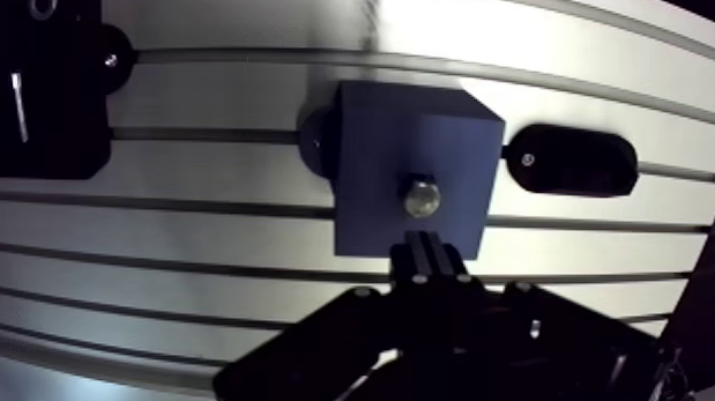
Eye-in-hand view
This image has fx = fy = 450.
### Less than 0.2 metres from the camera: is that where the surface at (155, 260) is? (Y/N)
N.

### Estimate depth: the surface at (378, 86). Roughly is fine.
24 centimetres.

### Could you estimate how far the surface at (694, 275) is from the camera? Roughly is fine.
34 centimetres.

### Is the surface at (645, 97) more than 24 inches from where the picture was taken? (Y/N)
N.

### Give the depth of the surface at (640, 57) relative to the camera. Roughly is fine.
25 centimetres.

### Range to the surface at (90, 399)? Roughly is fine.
35 centimetres.

